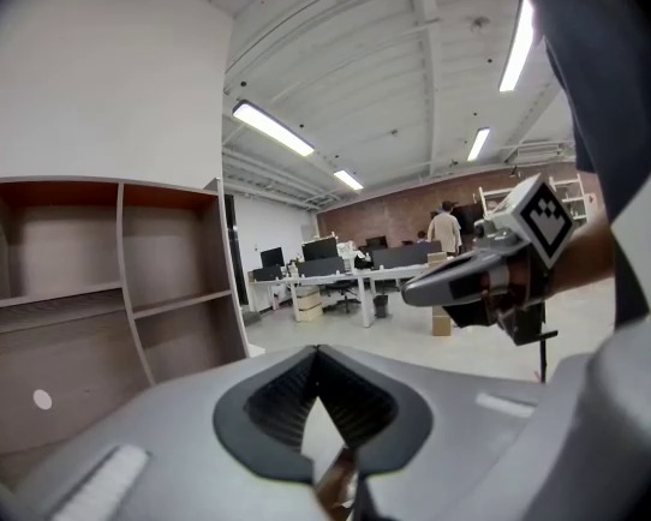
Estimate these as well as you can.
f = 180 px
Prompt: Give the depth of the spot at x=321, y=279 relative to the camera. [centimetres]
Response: 266.3 centimetres.

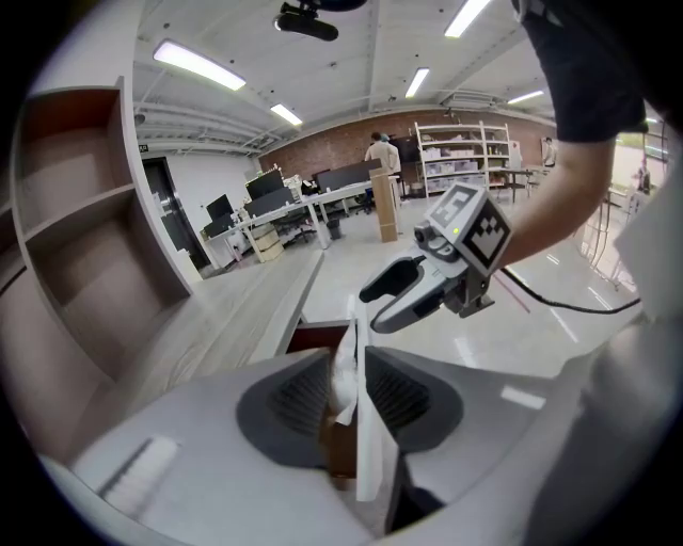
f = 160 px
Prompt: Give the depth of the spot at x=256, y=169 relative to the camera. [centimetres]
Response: 426.0 centimetres.

